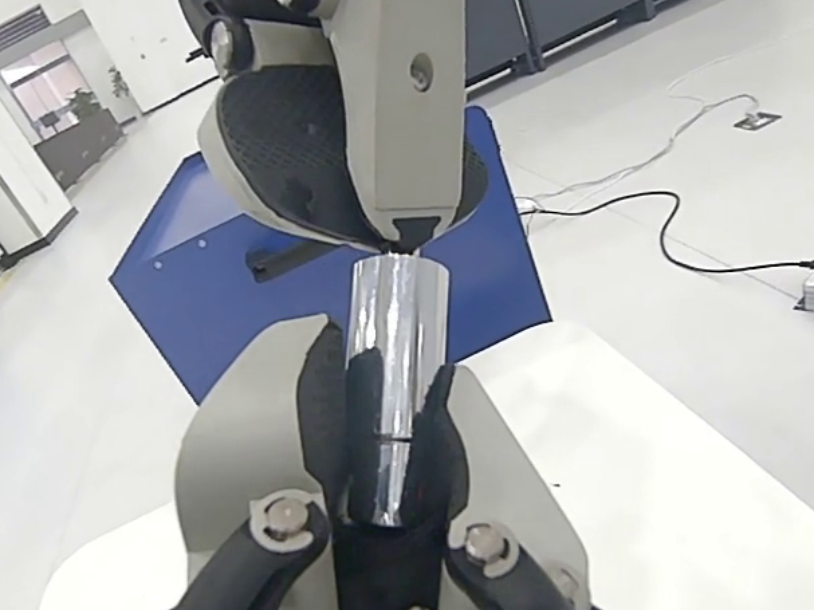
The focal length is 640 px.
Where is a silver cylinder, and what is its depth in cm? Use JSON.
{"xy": [396, 330], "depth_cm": 11.6}
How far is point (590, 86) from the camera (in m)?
3.363
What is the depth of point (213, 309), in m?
0.662
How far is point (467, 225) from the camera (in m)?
0.667
